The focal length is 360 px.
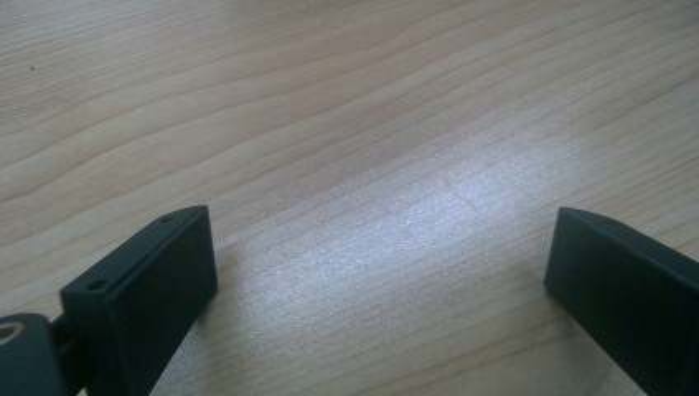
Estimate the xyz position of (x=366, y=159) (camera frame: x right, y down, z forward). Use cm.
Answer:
(0.6, -1.3, 11.7)

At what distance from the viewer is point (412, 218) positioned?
10.8cm

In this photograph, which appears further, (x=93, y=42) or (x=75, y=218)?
(x=93, y=42)

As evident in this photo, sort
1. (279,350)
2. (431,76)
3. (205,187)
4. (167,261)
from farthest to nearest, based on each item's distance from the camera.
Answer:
1. (431,76)
2. (205,187)
3. (279,350)
4. (167,261)

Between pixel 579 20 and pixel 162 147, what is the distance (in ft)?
0.561

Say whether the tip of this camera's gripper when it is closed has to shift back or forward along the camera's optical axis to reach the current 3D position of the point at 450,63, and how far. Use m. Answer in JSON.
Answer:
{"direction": "forward", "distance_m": 0.023}

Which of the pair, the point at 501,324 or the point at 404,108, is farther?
the point at 404,108

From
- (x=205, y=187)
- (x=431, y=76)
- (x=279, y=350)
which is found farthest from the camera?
(x=431, y=76)

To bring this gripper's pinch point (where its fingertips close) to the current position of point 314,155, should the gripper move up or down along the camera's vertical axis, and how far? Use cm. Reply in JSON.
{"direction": "up", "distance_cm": 2.1}

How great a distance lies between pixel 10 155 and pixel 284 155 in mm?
91

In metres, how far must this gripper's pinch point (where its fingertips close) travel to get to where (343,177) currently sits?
0.018

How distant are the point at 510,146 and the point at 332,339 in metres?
0.084

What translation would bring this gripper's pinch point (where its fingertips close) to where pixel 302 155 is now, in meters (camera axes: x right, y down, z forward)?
(-0.025, -0.021, 0.004)

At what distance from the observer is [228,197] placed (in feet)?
0.364

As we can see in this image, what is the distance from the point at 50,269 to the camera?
3.95 inches

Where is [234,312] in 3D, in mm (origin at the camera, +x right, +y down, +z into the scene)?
(-31, 31, 96)

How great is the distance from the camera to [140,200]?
11.0cm

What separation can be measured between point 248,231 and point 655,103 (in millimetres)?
149

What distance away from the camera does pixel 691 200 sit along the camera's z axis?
111mm

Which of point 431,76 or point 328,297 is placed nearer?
point 328,297

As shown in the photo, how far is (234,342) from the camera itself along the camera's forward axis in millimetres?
93

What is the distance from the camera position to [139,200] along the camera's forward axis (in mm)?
110

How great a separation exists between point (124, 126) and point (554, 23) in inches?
6.75

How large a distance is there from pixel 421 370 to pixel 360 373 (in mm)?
15

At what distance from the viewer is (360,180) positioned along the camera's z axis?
0.373ft

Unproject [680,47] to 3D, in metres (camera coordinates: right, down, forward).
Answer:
(0.130, -0.060, 0.141)

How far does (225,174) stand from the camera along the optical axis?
11.5 centimetres
